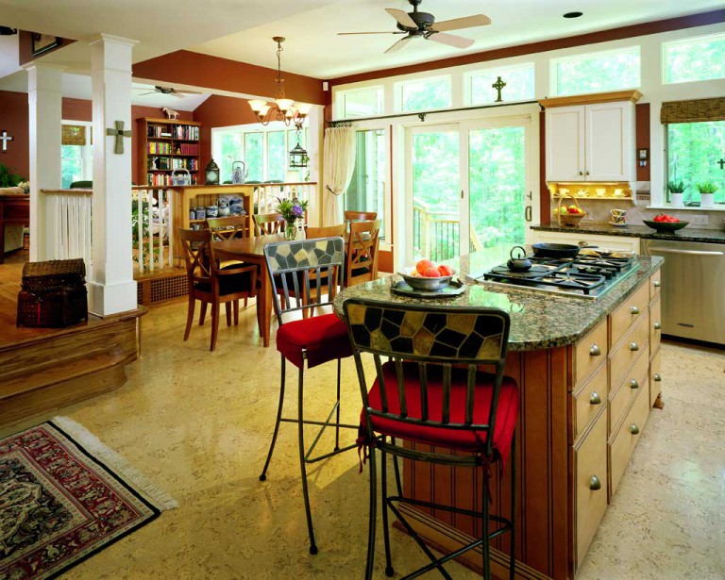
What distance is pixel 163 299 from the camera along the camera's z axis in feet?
20.0

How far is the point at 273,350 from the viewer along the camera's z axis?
14.8 feet

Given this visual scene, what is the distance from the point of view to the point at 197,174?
12109 mm

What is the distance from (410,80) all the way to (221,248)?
391 cm

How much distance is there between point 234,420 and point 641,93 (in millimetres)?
4852

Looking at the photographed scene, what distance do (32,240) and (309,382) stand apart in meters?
3.45

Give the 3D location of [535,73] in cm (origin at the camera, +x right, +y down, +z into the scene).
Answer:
(194, -243, 602)

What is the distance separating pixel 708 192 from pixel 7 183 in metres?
9.27

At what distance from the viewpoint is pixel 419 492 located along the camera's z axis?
6.69 ft

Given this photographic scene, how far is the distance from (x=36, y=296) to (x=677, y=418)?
4.01 metres

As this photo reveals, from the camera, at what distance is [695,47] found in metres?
5.04

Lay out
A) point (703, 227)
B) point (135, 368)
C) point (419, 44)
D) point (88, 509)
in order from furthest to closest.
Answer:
1. point (419, 44)
2. point (703, 227)
3. point (135, 368)
4. point (88, 509)

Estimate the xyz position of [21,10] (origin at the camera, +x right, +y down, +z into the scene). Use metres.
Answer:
(-2.15, -1.76, 3.40)

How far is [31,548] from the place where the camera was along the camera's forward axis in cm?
201

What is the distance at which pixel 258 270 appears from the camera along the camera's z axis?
15.8 ft

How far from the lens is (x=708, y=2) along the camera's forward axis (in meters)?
4.68

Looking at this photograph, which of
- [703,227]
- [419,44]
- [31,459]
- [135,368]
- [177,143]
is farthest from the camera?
[177,143]

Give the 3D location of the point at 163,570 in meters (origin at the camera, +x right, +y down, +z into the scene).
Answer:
(-0.70, 0.99, 1.90)

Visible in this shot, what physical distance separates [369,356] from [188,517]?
2187 mm

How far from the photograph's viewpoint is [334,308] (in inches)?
82.1

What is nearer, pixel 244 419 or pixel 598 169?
pixel 244 419

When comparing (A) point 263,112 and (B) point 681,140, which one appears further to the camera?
(A) point 263,112
